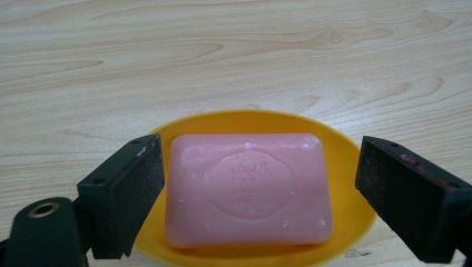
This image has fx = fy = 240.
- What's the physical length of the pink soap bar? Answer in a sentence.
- The true length of the pink soap bar, not its pixel size, is 2.9 inches.
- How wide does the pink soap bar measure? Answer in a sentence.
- The pink soap bar measures 2.0 inches across.
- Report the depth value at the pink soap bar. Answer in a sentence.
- The pink soap bar sits 4.3 inches from the camera.
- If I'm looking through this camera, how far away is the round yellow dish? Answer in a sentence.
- The image puts the round yellow dish at a depth of 5.0 inches.
